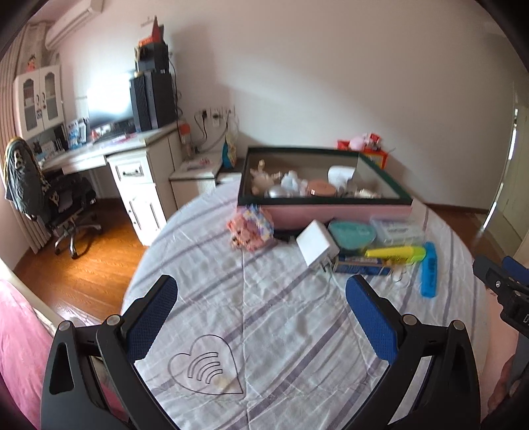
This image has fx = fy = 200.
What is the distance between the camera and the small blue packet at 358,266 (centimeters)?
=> 22.0
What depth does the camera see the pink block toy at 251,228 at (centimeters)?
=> 25.4
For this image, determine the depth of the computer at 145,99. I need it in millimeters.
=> 888
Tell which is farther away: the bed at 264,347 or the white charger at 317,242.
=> white charger
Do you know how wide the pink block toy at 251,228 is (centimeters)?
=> 5.4
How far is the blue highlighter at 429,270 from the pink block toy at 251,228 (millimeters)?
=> 254
